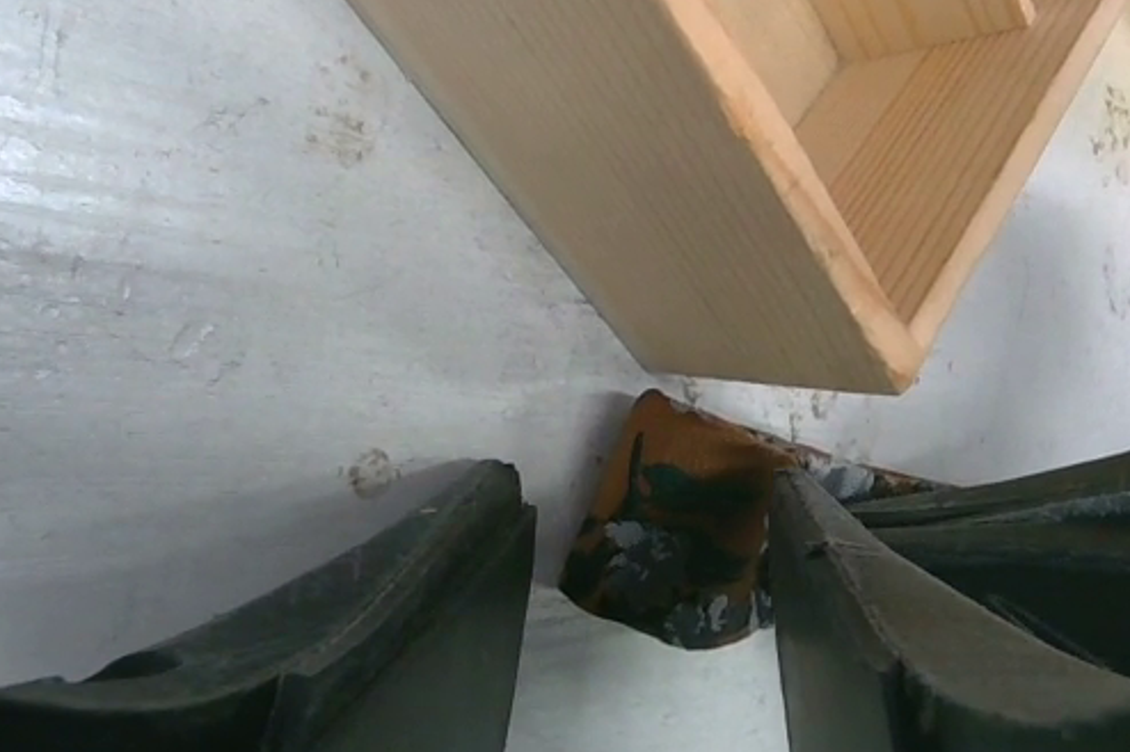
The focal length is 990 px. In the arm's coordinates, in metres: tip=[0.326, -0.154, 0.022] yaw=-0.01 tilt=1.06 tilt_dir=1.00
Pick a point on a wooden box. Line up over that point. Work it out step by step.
Wooden box: at (666, 78)
Where the gripper would land: (593, 475)
Error right in the picture ≈ -0.023 m (measured in the arm's xy plane; from this camera angle, the point appears right of the landing spot)
Error up in the picture ≈ 0.051 m
Picture right, in the arm's axes = (cos(yaw), sin(yaw)) = (cos(-0.01), sin(-0.01)) = (1.000, -0.010)
Picture up, in the arm's axes = (-sin(yaw), cos(yaw)) = (0.010, 1.000)
Move = error right × picture right + error up × picture up = -0.023 × (1.000, -0.010) + 0.051 × (0.010, 1.000) = (-0.022, 0.051) m
New position = tip + move = (0.326, -0.154) + (-0.022, 0.051) = (0.304, -0.103) m
Length of the move = √((-0.022)² + 0.051²) = 0.056 m
Already lined up (within 0.02 m)? 0.056 ≥ 0.02, so no
